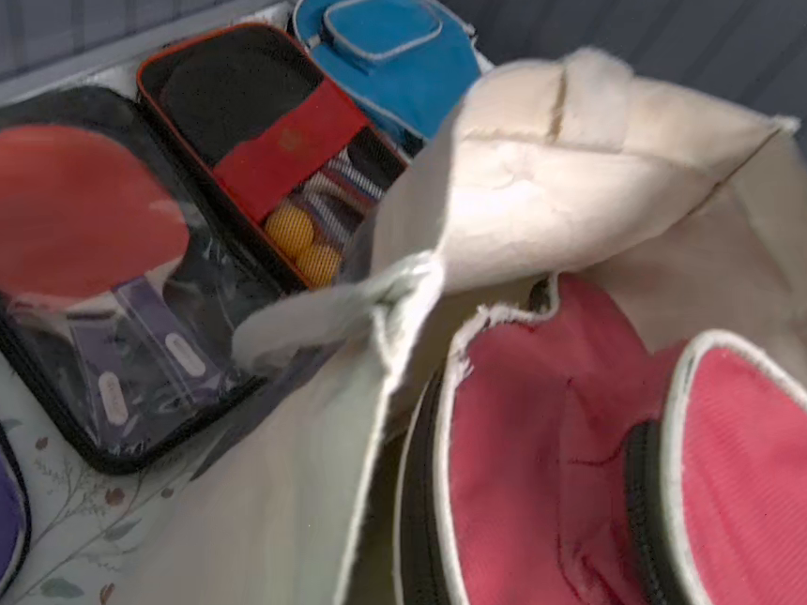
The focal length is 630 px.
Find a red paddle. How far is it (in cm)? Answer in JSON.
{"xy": [63, 218], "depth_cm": 44.5}
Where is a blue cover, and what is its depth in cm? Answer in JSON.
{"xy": [388, 42], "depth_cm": 64.3}
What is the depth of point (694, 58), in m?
0.66
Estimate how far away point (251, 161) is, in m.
0.52
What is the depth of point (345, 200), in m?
0.53
